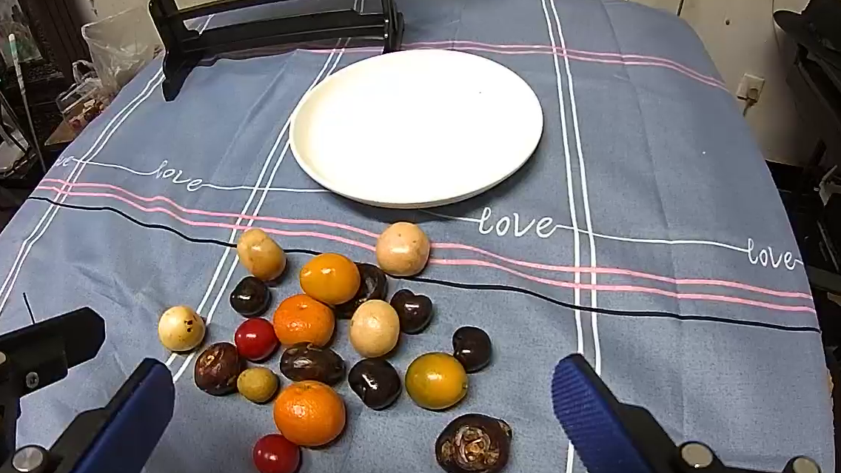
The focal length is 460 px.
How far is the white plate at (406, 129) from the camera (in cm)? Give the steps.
True size ~ 25.4 cm
Opposite edges: (289, 132), (541, 125)
Size in the image = sqrt((541 - 289)**2 + (132 - 125)**2) = 252 px
Depth = focal length * true size / size in the image = 460 * 25.4 / 252 = 46.4 cm
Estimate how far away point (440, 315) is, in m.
0.336
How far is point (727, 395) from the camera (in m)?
0.231
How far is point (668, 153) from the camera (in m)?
0.377
